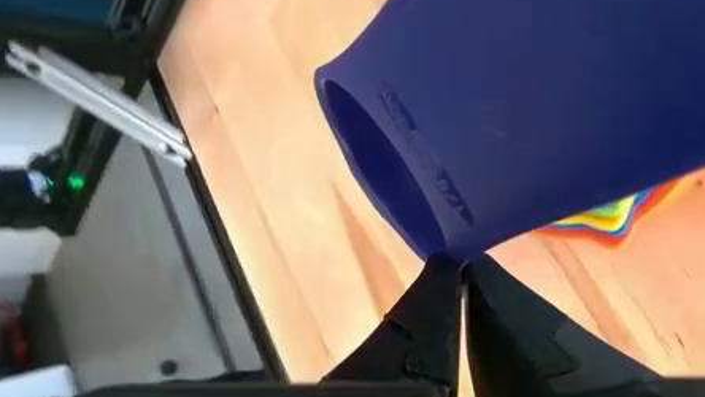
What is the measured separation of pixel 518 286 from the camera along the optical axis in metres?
0.084

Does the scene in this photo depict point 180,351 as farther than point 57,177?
Yes

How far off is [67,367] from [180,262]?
1.461 meters

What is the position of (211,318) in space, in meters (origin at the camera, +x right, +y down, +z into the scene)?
(-0.523, 0.454, 2.037)

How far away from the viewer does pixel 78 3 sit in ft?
1.512

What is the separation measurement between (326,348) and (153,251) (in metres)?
2.231

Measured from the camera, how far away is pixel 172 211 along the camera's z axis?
88.42 inches

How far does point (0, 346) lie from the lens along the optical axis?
3.352 m

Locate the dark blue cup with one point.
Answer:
(596, 51)

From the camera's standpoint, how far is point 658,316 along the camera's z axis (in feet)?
0.624

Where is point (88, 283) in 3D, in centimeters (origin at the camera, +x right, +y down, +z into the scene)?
(-142.0, 46.0, 298.2)

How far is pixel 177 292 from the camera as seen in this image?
7.329 ft

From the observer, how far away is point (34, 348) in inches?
138.42

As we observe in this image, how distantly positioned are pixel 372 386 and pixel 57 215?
26.75 inches

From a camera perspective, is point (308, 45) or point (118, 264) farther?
point (118, 264)

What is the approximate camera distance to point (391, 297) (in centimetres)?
29.3

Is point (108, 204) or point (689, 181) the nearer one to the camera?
point (689, 181)

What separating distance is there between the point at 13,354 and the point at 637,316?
395.9cm
